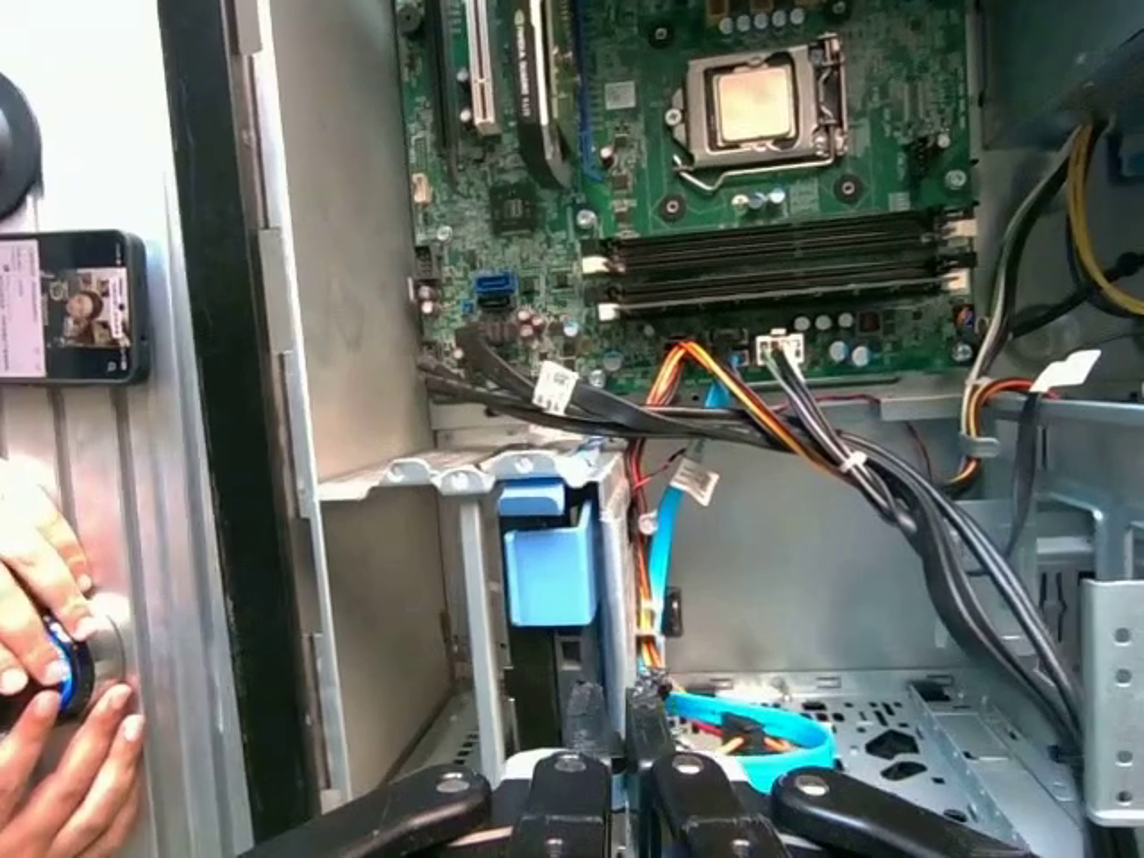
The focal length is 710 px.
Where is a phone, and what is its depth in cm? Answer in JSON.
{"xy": [74, 286], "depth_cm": 36.9}
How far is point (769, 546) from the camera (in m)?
0.340
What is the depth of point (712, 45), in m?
0.305
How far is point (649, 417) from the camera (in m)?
0.256
